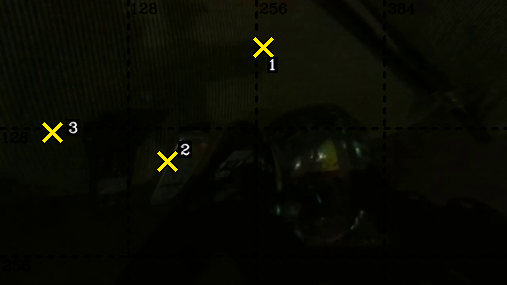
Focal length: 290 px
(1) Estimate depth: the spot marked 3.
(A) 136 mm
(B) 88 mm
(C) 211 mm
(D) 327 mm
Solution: (D) 327 mm
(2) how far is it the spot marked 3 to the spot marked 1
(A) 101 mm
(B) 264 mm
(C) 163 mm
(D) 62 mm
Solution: (B) 264 mm
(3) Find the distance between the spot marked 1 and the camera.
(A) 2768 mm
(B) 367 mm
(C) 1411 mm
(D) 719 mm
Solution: (B) 367 mm
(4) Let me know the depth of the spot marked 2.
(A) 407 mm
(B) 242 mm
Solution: (A) 407 mm
